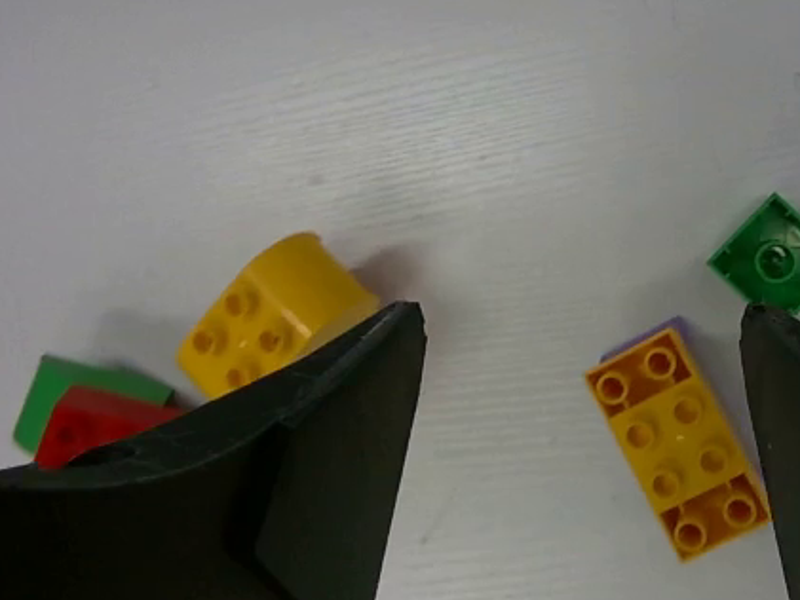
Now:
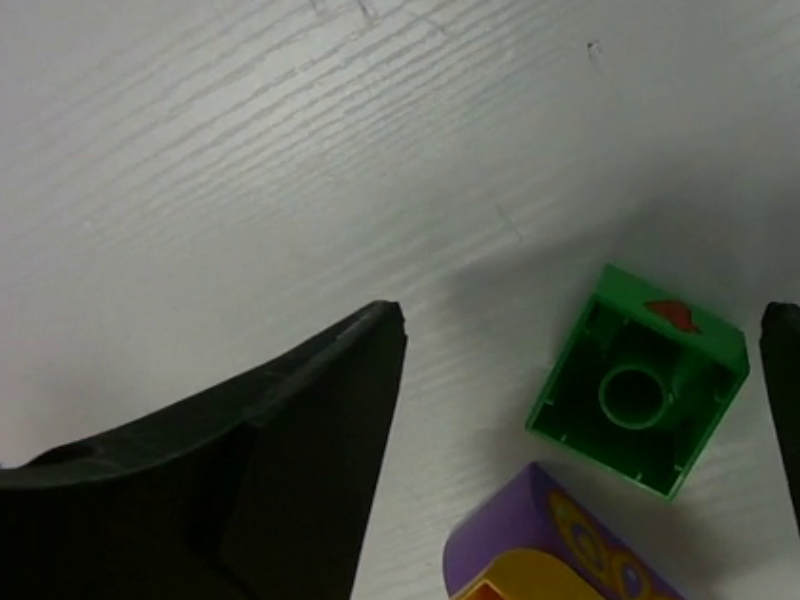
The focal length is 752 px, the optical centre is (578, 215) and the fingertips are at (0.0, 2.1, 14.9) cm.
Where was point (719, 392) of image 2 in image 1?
out of view
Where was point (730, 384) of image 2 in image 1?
out of view
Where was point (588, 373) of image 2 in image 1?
[749, 246]
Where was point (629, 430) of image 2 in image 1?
[772, 282]
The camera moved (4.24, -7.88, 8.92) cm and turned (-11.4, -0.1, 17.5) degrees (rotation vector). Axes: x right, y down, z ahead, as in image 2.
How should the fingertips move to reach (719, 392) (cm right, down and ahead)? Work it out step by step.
In image 1: out of view, so can't triangulate
Estimated depth ≈ 13.6 cm
Right of the camera = (x − centre x) × depth ÷ focal length = (719 − 578) × 13.6 ÷ 752 = 2.5 cm
Down from the camera = (y − centre y) × depth ÷ focal length = (392 − 215) × 13.6 ÷ 752 = 3.2 cm
Offset = (right, down, depth) − fingertips = (2.5, 3.2, 13.6) − (0.0, 2.1, 14.9) = (2.5, 1.1, -1.3) cm
Between the fingers? maybe
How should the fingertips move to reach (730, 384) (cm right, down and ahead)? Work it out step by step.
In image 1: out of view, so can't triangulate
Estimated depth ≈ 13.4 cm
Right of the camera = (x − centre x) × depth ÷ focal length = (730 − 578) × 13.4 ÷ 752 = 2.7 cm
Down from the camera = (y − centre y) × depth ÷ focal length = (384 − 215) × 13.4 ÷ 752 = 3.0 cm
Offset = (right, down, depth) − fingertips = (2.7, 3.0, 13.4) − (0.0, 2.1, 14.9) = (2.7, 0.9, -1.5) cm
Between the fingers? maybe
